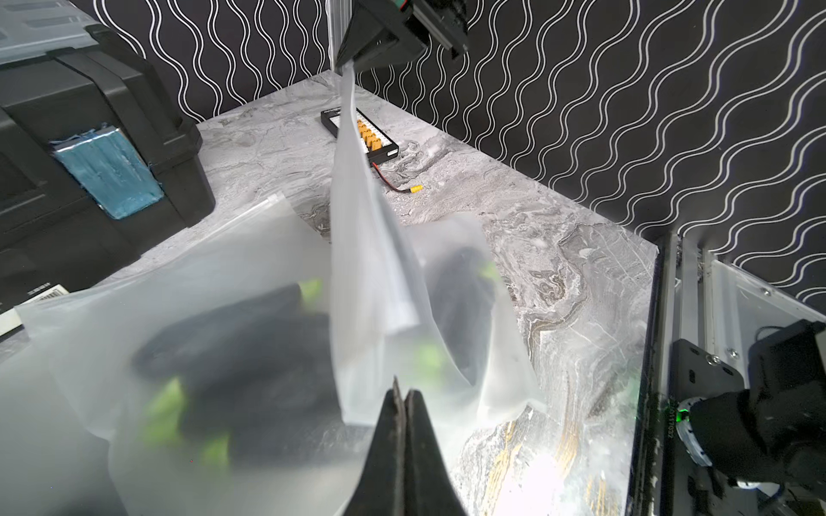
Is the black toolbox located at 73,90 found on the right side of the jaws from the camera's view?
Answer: no
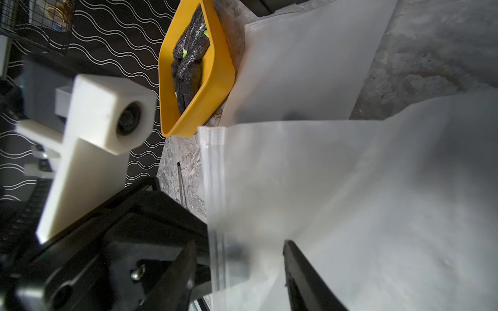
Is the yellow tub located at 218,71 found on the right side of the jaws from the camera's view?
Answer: no
